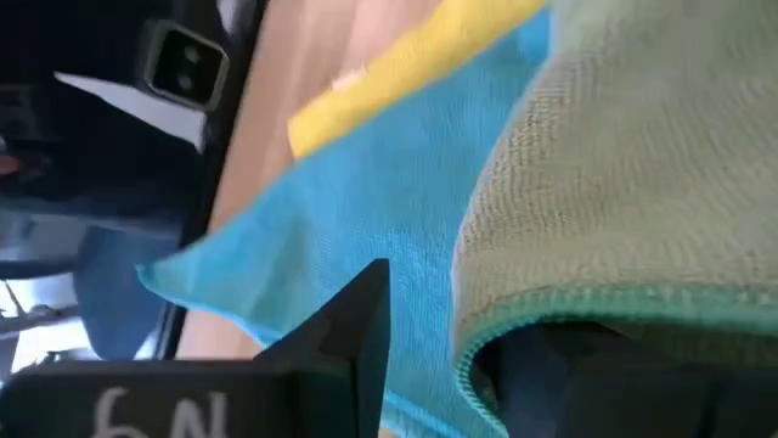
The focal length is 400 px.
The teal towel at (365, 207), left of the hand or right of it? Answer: left
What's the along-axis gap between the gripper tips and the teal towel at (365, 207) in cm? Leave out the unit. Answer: 7.2
